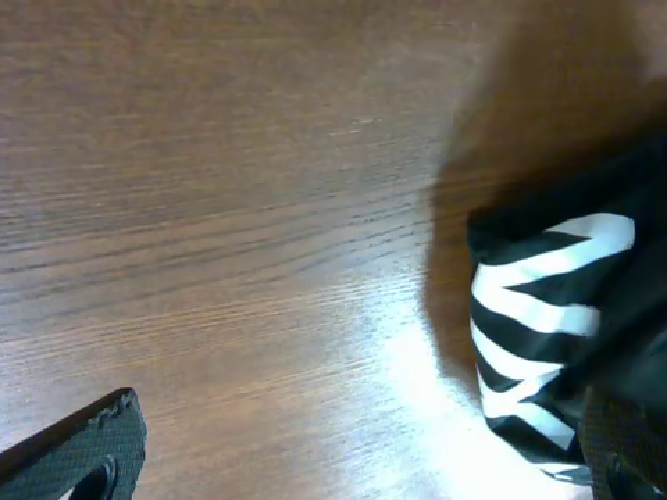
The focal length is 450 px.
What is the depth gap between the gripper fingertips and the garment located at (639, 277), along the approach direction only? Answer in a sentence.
The approach-axis offset between the TCP and the garment is 4.1 inches.
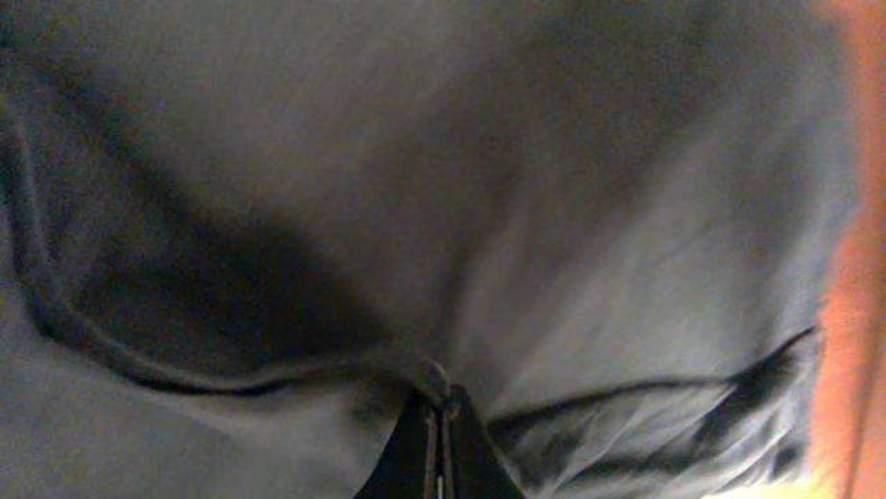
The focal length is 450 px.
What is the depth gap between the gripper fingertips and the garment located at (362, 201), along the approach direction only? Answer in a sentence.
The approach-axis offset between the TCP and the garment is 2.9 inches.
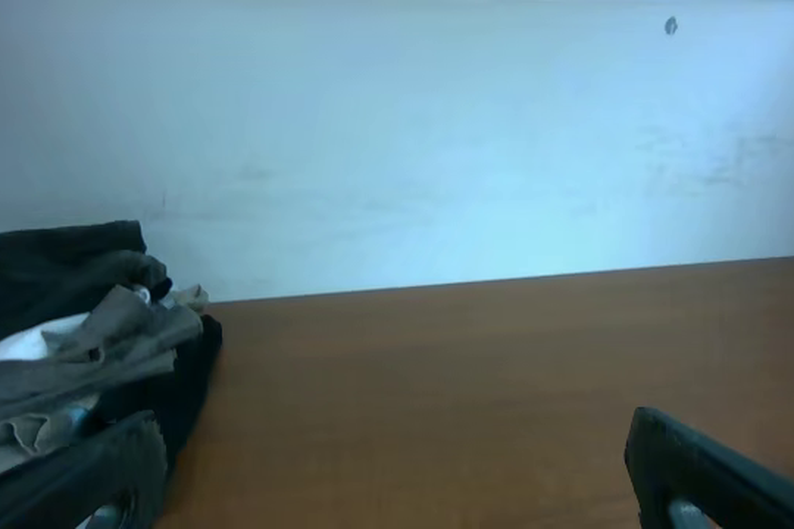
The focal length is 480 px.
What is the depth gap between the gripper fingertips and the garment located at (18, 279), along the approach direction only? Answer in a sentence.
The approach-axis offset between the TCP and the garment located at (18, 279) is 10.0 inches.
